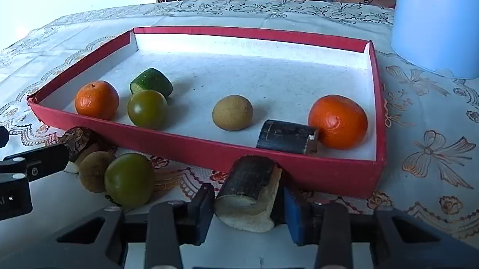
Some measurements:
Q1. If the gripper fingers can only open to 6.5 centimeters, is the tan round fruit at (232, 114) too wide to fit between them? True or false?
A1. false

Q2. The light blue electric kettle at (446, 21) doesn't move. Which way, right or left, does the green fruit at (128, 177) need to travel in the image to reach it?
A2. right

Q3. Relative to where the light blue electric kettle at (446, 21) is, is the green fruit at (128, 177) farther from the lens or closer to it?
A3. closer

